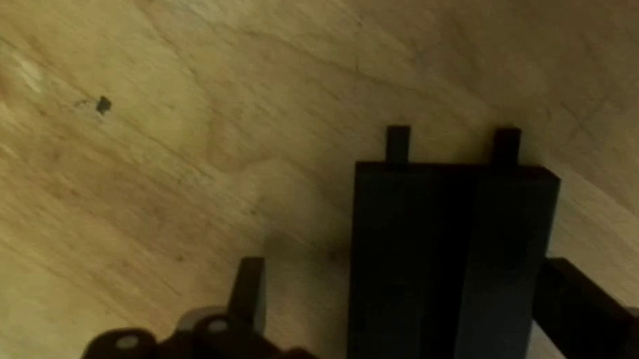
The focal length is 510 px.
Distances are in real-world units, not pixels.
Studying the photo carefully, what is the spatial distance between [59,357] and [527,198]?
20.0cm

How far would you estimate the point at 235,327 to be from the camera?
11.1cm

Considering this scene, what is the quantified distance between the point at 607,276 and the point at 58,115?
0.203m

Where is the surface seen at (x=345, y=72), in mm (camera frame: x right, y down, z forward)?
(8, -35, 167)

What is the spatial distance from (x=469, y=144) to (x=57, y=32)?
0.468ft

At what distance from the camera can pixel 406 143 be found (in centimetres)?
17.2

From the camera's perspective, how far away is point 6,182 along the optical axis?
7.50 inches

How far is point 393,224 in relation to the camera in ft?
0.542

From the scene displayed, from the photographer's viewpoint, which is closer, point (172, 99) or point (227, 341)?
point (227, 341)

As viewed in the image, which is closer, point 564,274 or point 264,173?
point 564,274

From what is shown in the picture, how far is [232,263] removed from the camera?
0.634ft

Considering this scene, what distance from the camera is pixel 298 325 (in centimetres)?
20.0

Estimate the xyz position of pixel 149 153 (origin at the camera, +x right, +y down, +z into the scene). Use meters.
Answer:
(-0.061, -0.009, 0.182)

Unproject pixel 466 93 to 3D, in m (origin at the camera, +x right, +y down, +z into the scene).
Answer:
(0.047, -0.028, 0.166)

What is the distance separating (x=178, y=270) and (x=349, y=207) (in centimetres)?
7.3

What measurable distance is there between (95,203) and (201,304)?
56 mm

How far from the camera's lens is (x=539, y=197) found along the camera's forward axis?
158mm

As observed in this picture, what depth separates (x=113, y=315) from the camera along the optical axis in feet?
0.676

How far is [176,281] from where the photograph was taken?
0.198 metres

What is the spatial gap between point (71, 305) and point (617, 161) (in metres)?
0.212

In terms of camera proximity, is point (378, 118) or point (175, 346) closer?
point (175, 346)

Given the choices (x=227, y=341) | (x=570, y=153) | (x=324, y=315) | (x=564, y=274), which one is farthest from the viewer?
(x=324, y=315)

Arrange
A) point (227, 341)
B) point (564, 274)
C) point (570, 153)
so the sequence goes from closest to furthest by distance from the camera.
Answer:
point (227, 341)
point (564, 274)
point (570, 153)
